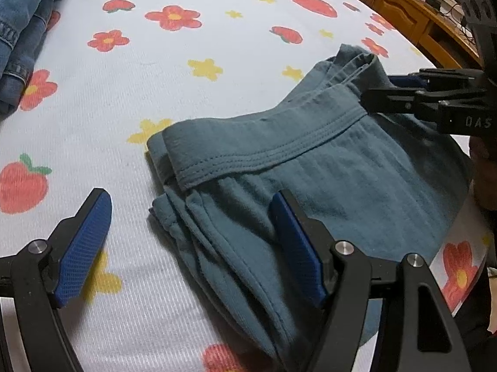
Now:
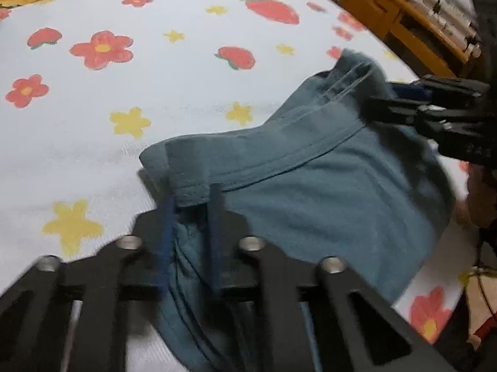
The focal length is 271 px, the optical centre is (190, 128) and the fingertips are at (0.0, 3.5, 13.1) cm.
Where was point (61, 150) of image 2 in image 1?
[144, 83]
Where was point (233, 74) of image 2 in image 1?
[286, 46]
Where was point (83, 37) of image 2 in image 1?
[155, 8]
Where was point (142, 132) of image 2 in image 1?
[217, 76]
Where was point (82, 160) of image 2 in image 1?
[165, 91]
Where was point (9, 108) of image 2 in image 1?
[92, 51]
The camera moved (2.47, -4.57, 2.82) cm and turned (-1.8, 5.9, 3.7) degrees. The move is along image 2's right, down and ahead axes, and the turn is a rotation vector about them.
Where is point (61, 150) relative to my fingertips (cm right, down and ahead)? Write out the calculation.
Match in image 1: (144, 83)
Lens distortion: noticeable, but triangulation still works here
With the camera's turn undone = (144, 83) rotated by (1.8, -5.9, -3.7) degrees = (111, 77)
Parallax in y = 77 - 150 = -73 px
Pixels from centre = 77 - 128 = -51 px
Depth = (focal length * move down - pixels from centre * move ahead) / parallax = (271 * (-4.57) - (-51) * 2.82) / (-73) = (-1238.47 - (-143.82)) / (-73) = -1094.65 / (-73) = 15.0 cm
Right of the camera ≈ -7.8 cm
Down from the camera ≈ 1.4 cm
Offset = (right, down, depth) - fingertips = (-7.8, 1.4, 15.0) - (0.0, 3.5, 13.1) = (-7.8, -2.1, 1.9) cm
Between the fingers? no
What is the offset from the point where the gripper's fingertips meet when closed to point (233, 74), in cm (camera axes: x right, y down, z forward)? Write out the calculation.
Match in image 1: (286, 46)
Lens distortion: too large to triangulate
Estimated depth ≈ 20.7 cm
Right of the camera = (x - centre x) * depth / focal length = (233 - 190) * 20.7 / 271 = 3.3 cm
Down from the camera = (y - centre y) * depth / focal length = (74 - 128) * 20.7 / 271 = -4.1 cm
Offset = (right, down, depth) - fingertips = (3.3, -4.1, 20.7) - (0.0, 3.5, 13.1) = (3.3, -7.6, 7.6) cm
Between the fingers? no
